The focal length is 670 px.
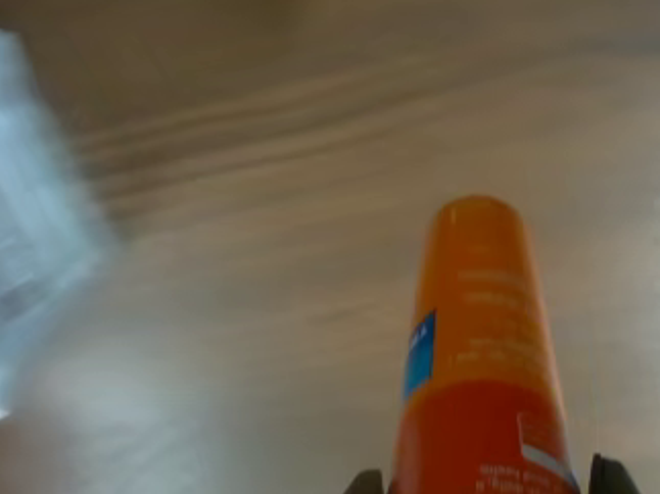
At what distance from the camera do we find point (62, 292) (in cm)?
28.0

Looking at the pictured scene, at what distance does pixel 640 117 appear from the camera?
235 millimetres

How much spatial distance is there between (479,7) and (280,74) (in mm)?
78

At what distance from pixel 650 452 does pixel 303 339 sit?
17.6 centimetres

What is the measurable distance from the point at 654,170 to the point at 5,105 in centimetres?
25.2

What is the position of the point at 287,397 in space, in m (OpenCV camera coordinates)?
(-0.019, 0.072, 0.325)

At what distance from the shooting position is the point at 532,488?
75 mm

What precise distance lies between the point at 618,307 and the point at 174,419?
0.221 metres

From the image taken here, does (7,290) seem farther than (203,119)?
No

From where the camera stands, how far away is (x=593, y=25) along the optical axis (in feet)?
0.742

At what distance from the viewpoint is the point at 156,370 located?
333 mm

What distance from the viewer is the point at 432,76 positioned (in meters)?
0.247

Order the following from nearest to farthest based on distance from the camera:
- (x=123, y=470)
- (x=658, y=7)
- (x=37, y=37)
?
(x=658, y=7) → (x=37, y=37) → (x=123, y=470)

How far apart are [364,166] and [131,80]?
0.309 ft

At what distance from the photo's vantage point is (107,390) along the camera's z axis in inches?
13.56

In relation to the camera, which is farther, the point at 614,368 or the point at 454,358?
the point at 614,368

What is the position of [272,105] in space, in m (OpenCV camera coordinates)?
(-0.020, -0.055, 0.265)

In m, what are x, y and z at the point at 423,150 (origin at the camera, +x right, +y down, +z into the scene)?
(0.038, -0.038, 0.259)

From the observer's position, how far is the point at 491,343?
0.097 metres

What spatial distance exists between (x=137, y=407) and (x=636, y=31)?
0.928 ft

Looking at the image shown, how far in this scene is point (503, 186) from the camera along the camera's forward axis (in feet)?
0.846

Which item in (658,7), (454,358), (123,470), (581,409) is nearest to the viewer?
(454,358)

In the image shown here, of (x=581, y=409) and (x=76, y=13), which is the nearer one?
(x=76, y=13)
